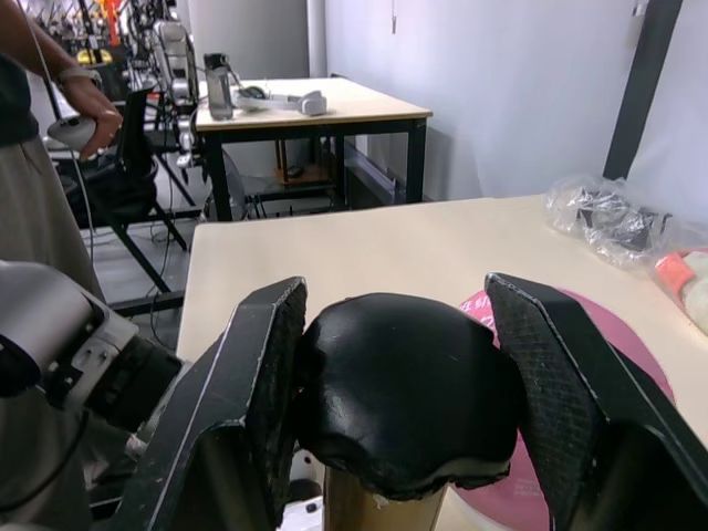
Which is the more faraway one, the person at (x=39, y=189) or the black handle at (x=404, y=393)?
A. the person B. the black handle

A.

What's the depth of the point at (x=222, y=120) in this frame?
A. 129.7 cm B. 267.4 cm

A.

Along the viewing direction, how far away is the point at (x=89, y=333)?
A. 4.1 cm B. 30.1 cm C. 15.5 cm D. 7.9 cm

B.

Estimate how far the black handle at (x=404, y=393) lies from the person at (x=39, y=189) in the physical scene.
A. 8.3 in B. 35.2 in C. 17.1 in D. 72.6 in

B.

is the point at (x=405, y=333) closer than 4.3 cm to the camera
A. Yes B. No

B.

